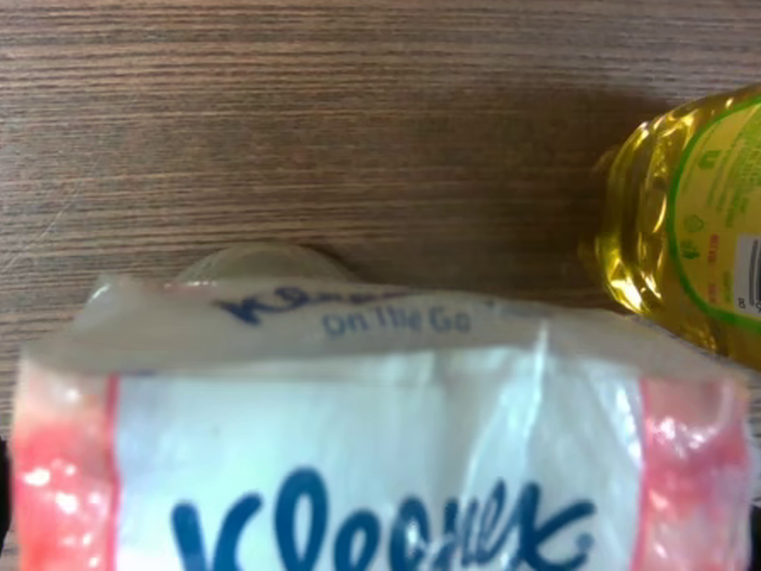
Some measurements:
end effector move to the yellow bottle at column 716, row 249 (L/R, U/D, F/B): Right 3 inches; up 1 inch; forward 1 inch.
